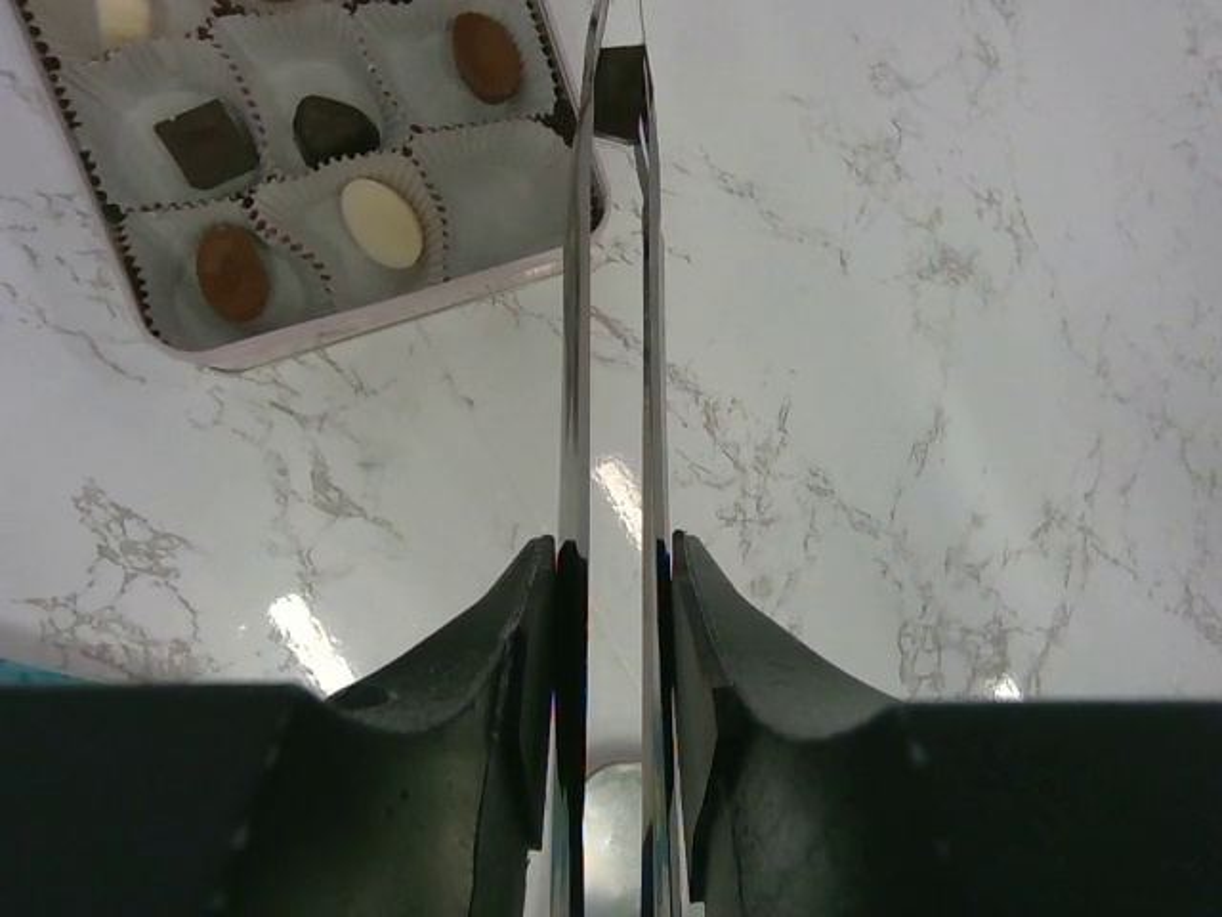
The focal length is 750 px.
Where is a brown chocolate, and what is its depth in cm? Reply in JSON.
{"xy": [485, 48], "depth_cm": 31.7}
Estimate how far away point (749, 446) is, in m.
0.379
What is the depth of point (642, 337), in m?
0.361
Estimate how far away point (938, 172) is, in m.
0.401
